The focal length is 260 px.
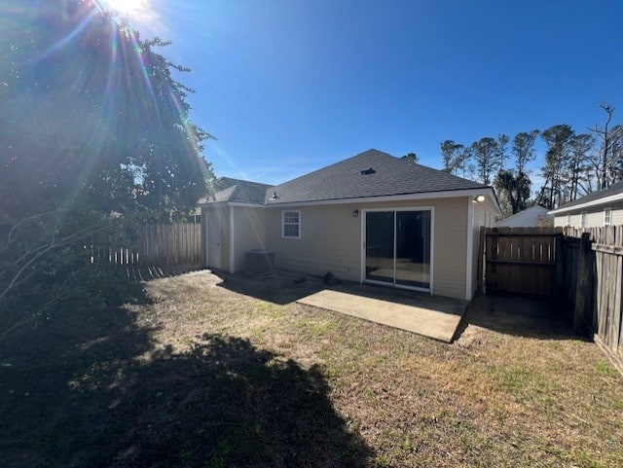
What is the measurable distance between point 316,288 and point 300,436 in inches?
213

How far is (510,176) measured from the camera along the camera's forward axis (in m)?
32.6

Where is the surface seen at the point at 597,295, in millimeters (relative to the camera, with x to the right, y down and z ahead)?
(4609, 989, 4250)

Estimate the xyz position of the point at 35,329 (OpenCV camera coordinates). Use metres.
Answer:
(-4.96, 1.72, 4.74)

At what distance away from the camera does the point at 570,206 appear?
637 inches

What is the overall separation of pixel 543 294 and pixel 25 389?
1018 cm

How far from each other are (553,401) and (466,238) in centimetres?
414

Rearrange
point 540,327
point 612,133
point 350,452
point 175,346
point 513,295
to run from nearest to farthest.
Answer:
point 350,452, point 175,346, point 540,327, point 513,295, point 612,133

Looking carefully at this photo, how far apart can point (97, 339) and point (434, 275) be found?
7359 millimetres

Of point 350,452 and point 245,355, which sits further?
point 245,355

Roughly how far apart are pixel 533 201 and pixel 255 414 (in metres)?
44.5

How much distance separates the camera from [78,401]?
9.39ft

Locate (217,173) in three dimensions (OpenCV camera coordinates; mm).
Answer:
(-1897, -1219, 5320)

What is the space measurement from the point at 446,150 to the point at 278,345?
140 ft

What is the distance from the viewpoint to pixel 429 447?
7.34ft

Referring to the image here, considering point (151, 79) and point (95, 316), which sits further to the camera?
point (95, 316)

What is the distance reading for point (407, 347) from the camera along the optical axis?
13.5 feet

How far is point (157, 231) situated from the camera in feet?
37.0

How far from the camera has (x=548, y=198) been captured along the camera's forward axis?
33.2 meters

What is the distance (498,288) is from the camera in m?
7.47

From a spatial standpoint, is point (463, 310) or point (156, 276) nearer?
point (463, 310)

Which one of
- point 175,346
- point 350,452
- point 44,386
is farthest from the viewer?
point 175,346

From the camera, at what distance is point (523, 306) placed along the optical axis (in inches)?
249
